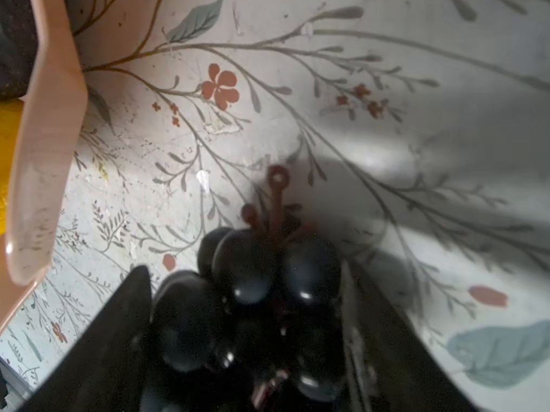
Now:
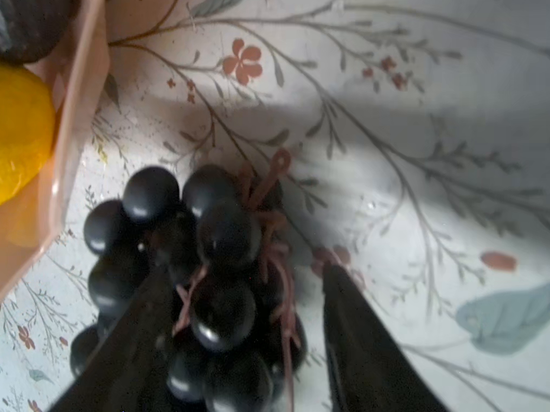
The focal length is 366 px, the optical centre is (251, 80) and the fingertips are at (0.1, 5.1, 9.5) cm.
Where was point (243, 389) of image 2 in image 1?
out of view
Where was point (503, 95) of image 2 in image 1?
[485, 126]
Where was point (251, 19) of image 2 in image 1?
[224, 44]
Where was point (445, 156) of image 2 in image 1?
[426, 187]
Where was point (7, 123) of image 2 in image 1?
out of view
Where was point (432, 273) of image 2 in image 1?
[420, 303]
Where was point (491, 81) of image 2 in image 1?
[470, 111]
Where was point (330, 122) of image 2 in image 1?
[308, 148]
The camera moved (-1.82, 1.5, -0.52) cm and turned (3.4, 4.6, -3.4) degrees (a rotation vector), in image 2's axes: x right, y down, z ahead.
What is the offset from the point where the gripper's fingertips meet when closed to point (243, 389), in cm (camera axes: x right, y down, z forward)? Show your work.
In image 1: out of view, so can't triangulate
Depth ≈ 9.4 cm
Right of the camera ≈ -0.2 cm
Down from the camera ≈ 7.4 cm
From the fingertips = (right, down, depth) - fingertips = (-0.2, 7.4, 9.4) - (0.1, 5.1, 9.5) = (-0.3, 2.3, -0.1) cm
Would closing now pinch that exact spot? no
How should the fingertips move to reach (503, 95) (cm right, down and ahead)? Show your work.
In image 1: (485, 126)
Lens distortion: small
Corrected for the turn = (485, 126) rotated by (-3.4, -4.6, 3.4) degrees = (444, 158)
Disparity in y = 158 - 95 = 63 px
Pixels from centre = 158 - 80 = 78 px
Depth = (focal length * move down - pixels from centre * move ahead) / disparity = (366 * 1.5 - 78 * (-0.52)) / 63 = (549 - (-40.56)) / 63 = 589.56 / 63 = 9.4 cm
Right of the camera = (x - centre x) * depth / focal length = (503 - 251) * 9.4 / 366 = 6.5 cm
Down from the camera = (y - centre y) * depth / focal length = (95 - 80) * 9.4 / 366 = 0.4 cm
From the fingertips = (right, down, depth) - fingertips = (6.5, 0.4, 9.4) - (0.1, 5.1, 9.5) = (6.4, -4.7, -0.1) cm
Would closing now pinch that exact spot? no
